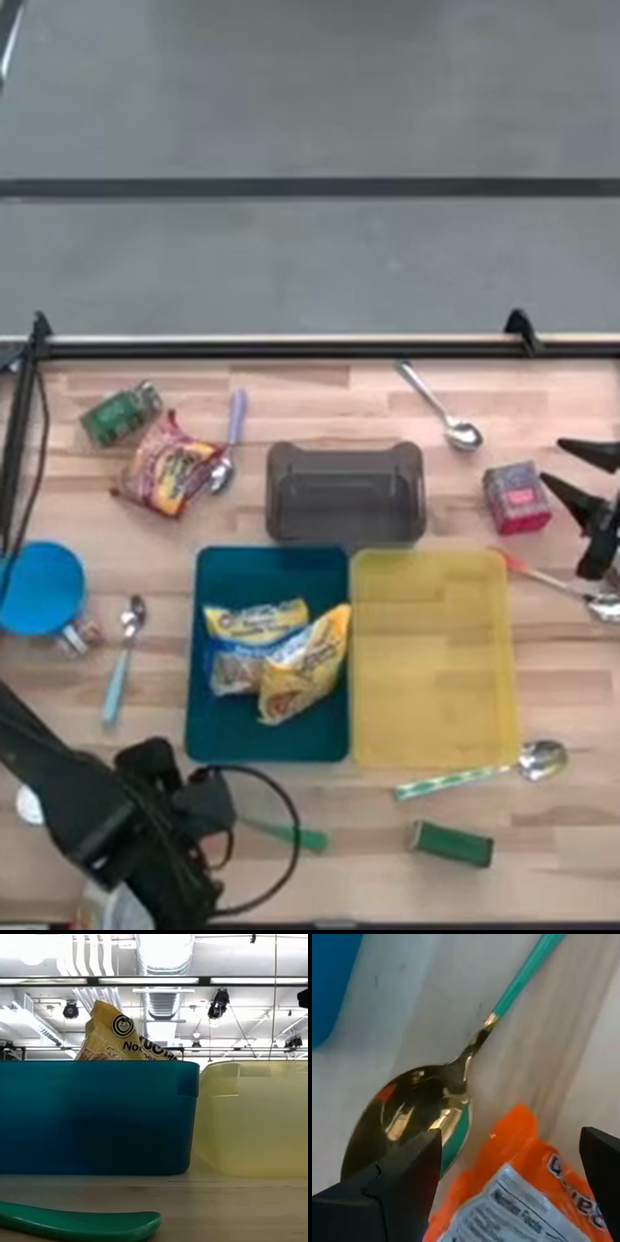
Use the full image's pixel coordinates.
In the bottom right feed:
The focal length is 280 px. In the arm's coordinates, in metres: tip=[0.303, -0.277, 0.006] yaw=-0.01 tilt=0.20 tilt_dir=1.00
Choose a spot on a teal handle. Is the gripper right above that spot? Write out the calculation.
Teal handle: pixel (516, 987)
Going straight down, the gripper lands at: (512, 1139)
Gap right in the image ≈ 0.005 m
Gap up in the image ≈ 0.060 m
Image right, in the arm's axes = (cos(yaw), sin(yaw)) = (cos(-0.01), sin(-0.01)) = (1.000, -0.010)
Image up, in the arm's axes = (-sin(yaw), cos(yaw)) = (0.010, 1.000)
Move = gap right × image right + gap up × image up = 0.005 × (1.000, -0.010) + 0.060 × (0.010, 1.000) = (0.006, 0.060) m
Target = tip + move = (0.303, -0.277) + (0.006, 0.060) = (0.309, -0.217) m
Length of the move = √(0.006² + 0.060²) = 0.060 m
Lined up (within 0.02 m)? 0.060 ≥ 0.02, so no
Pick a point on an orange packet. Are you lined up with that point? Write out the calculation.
Orange packet: pixel (515, 1190)
Going straight down, the gripper lands at: (512, 1139)
Gap right in the image ≈ -0.002 m
Gap up in the image ≈ -0.012 m
Image right, in the arm's axes = (cos(yaw), sin(yaw)) = (cos(-0.01), sin(-0.01)) = (1.000, -0.010)
Image up, in the arm's axes = (-sin(yaw), cos(yaw)) = (0.010, 1.000)
Move = gap right × image right + gap up × image up = -0.002 × (1.000, -0.010) + (-0.012) × (0.010, 1.000) = (-0.002, -0.012) m
Target = tip + move = (0.303, -0.277) + (-0.002, -0.012) = (0.301, -0.289) m
Length of the move = √((-0.002)² + (-0.012)²) = 0.012 m
Lined up (within 0.02 m)? 0.012 < 0.02, so yes
